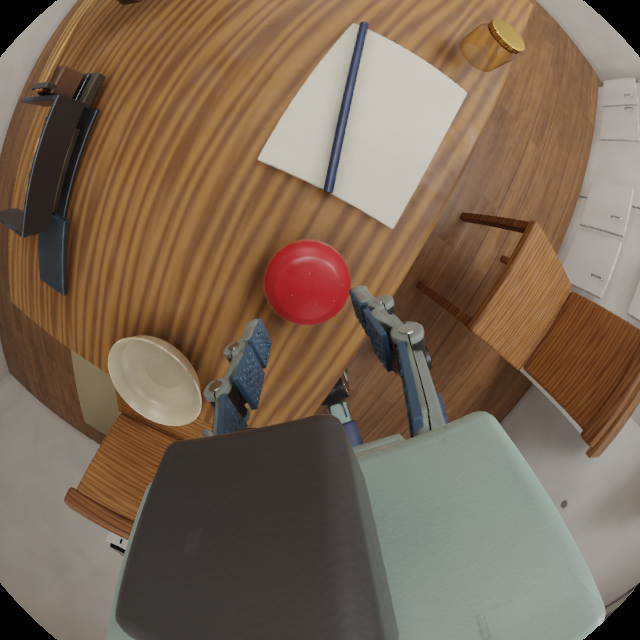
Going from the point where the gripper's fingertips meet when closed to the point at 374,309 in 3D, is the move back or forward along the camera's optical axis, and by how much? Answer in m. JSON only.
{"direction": "back", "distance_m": 0.031}

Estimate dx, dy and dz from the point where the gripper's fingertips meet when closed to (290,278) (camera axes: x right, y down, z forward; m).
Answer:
(-0.023, -0.049, 0.082)

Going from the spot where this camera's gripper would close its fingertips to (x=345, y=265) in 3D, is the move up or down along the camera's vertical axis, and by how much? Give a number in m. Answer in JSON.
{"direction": "up", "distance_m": 0.065}

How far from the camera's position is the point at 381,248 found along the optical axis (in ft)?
1.012

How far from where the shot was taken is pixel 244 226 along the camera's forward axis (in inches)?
11.18

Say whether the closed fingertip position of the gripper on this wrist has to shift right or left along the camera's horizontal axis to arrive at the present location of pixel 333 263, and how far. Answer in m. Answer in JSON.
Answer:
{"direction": "right", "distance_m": 0.021}

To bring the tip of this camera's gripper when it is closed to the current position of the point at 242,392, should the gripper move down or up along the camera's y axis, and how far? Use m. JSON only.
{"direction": "down", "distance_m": 0.032}

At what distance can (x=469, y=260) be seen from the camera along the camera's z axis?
106.3 cm

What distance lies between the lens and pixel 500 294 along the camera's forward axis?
629mm

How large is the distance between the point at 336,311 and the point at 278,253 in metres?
0.091

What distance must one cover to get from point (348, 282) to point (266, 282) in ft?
0.292

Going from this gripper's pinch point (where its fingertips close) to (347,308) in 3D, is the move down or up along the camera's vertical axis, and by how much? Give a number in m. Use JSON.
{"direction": "up", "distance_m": 0.022}

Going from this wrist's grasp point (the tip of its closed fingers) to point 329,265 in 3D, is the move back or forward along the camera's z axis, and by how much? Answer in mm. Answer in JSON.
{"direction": "forward", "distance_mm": 81}

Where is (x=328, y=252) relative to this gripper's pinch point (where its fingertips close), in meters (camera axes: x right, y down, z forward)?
(0.016, -0.077, 0.082)

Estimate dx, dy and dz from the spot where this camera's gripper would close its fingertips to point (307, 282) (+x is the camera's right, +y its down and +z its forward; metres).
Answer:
(-0.006, -0.045, 0.083)

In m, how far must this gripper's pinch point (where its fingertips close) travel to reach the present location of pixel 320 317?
0.106

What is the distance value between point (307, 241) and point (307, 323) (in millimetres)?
92

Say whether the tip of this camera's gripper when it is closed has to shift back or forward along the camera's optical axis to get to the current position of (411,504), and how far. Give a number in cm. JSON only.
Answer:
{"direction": "back", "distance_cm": 13.9}

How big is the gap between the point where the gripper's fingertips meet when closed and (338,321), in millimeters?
179

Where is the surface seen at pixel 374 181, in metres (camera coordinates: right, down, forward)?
(0.066, -0.168, 0.266)
